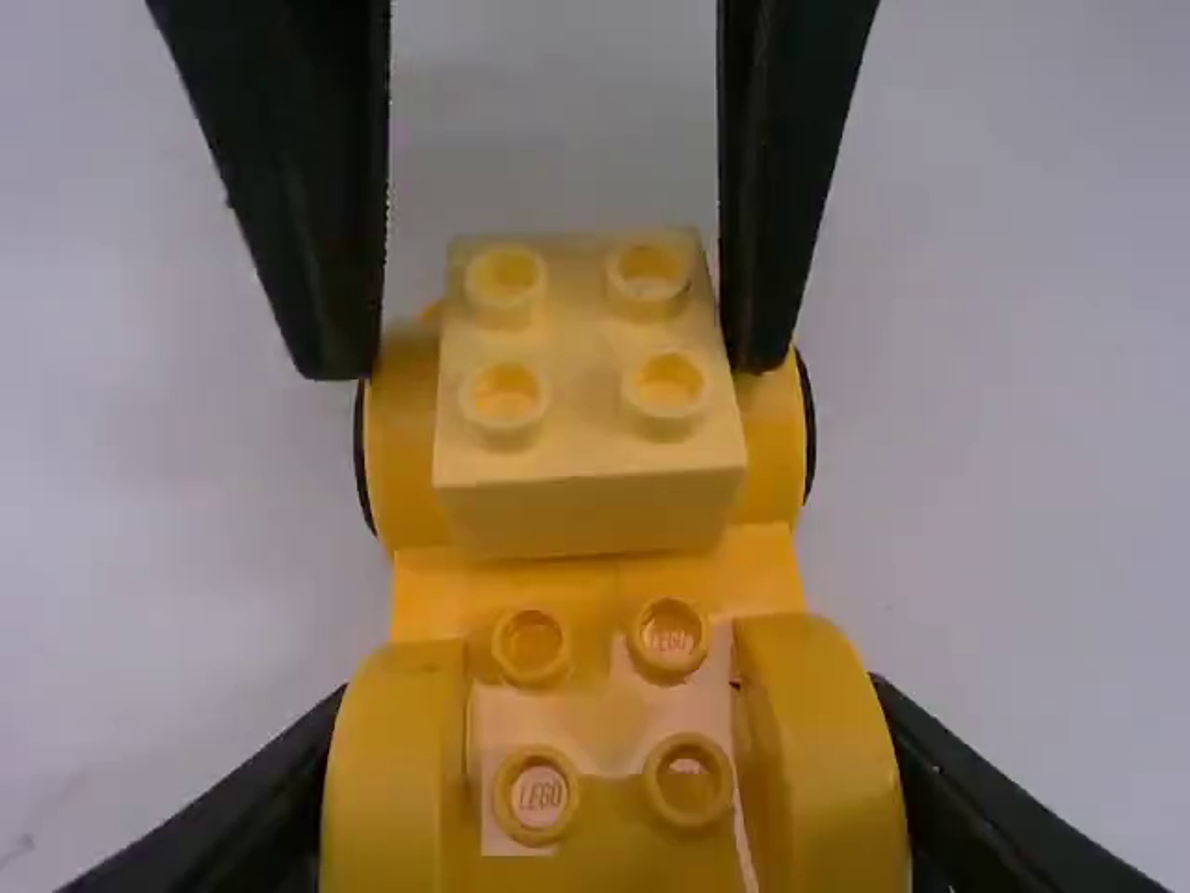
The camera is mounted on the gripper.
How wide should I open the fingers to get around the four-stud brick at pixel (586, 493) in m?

0.032 metres

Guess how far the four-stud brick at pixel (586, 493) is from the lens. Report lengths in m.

0.076 metres

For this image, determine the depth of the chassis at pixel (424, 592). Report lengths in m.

0.091 metres

